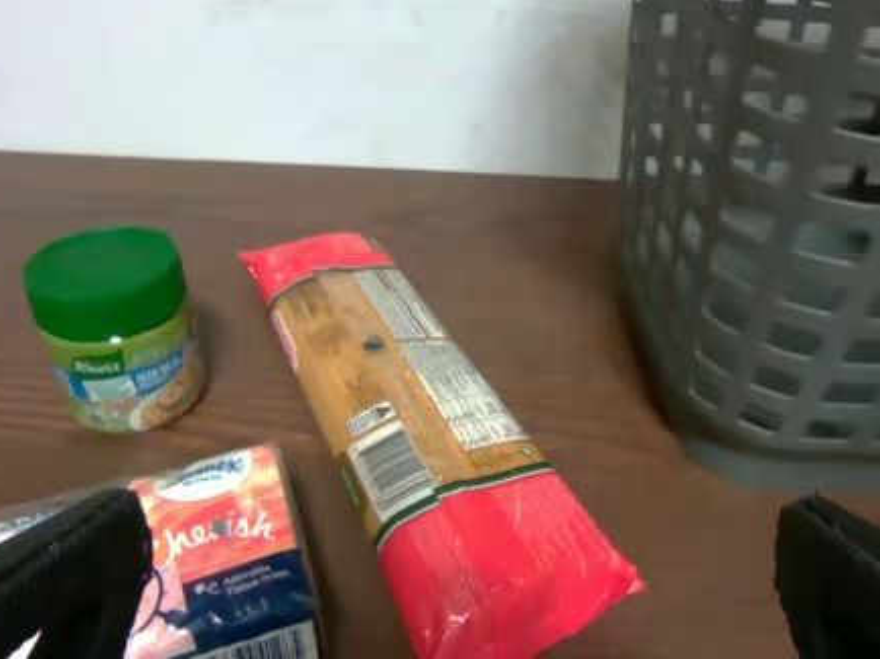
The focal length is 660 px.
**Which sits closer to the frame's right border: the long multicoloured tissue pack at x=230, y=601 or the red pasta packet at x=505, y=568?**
the red pasta packet

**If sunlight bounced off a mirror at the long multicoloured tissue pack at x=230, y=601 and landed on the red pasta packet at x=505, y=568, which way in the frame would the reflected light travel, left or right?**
right

